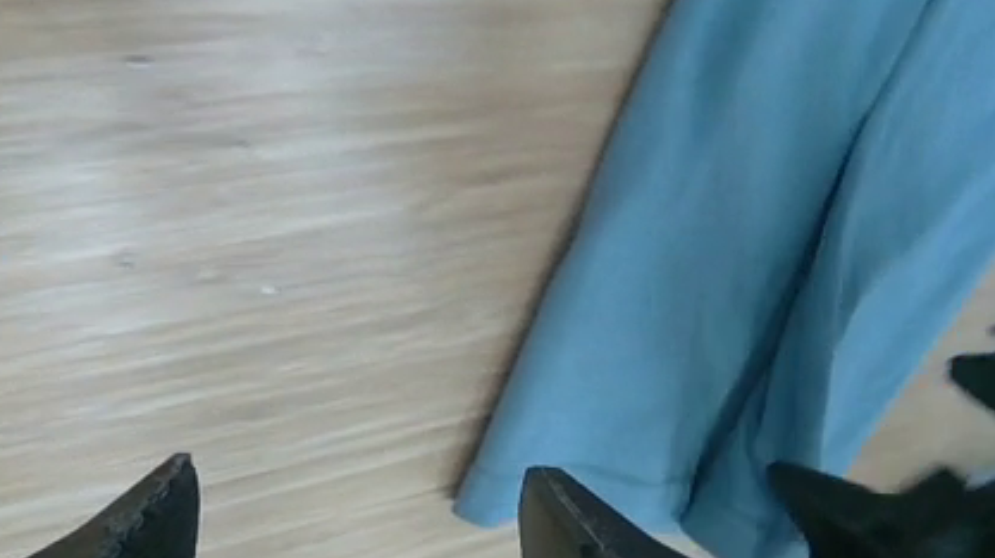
**does the grey-teal cloth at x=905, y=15 fall within 5 inches of gripper tips**
no

